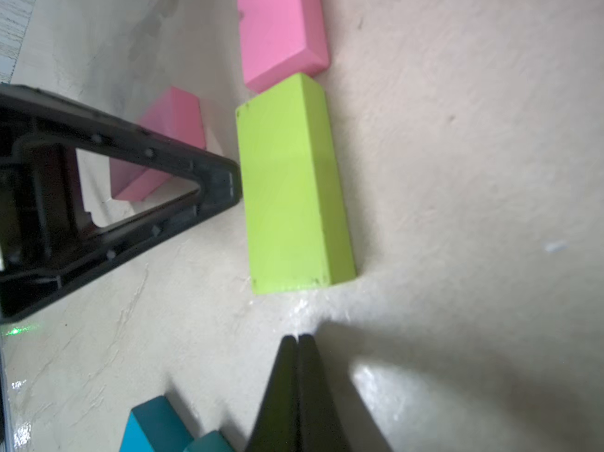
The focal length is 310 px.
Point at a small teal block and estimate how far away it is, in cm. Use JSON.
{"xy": [157, 438], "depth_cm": 12.0}
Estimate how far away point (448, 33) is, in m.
0.086
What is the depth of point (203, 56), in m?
0.155
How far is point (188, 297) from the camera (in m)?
0.138
